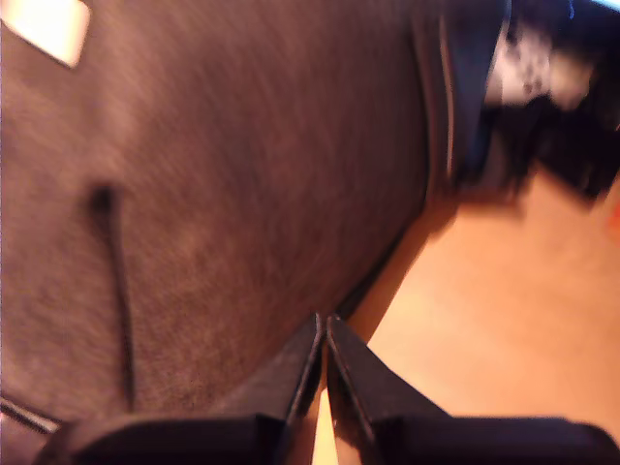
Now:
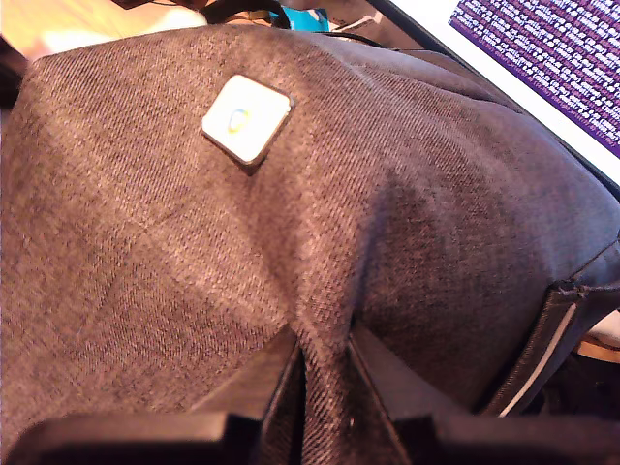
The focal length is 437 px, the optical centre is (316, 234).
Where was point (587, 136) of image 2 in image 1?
out of view
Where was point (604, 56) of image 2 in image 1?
out of view
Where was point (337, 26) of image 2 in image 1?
out of view
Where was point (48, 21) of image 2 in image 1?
out of view
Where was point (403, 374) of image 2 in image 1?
on the gripper
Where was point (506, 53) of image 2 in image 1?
out of view
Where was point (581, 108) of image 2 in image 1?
out of view
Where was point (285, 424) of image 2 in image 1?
on the gripper
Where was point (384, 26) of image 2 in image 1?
out of view
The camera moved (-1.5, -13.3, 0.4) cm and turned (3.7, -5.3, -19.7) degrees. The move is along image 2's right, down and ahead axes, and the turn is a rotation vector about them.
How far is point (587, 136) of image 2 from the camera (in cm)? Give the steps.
In image 1: out of view, so can't triangulate
Depth by eye ~ 42.1 cm
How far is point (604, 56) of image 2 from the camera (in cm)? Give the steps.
In image 1: out of view, so can't triangulate
Depth by eye ~ 38.2 cm
